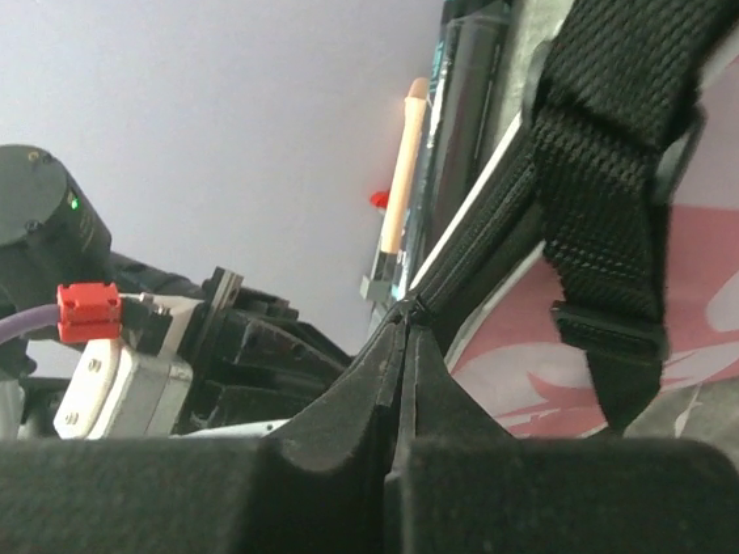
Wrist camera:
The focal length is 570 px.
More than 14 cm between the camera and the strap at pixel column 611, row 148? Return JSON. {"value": false}
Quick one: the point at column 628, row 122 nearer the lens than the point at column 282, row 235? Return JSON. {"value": true}
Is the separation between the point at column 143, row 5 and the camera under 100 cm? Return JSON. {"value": true}
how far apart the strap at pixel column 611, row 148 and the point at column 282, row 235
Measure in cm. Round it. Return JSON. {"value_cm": 73}
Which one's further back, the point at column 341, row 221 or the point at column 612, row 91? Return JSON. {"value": "point at column 341, row 221"}
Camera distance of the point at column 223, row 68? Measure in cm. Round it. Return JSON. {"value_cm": 70}
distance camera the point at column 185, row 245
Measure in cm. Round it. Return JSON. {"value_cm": 77}
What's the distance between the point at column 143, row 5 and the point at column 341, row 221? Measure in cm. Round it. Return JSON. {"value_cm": 35}
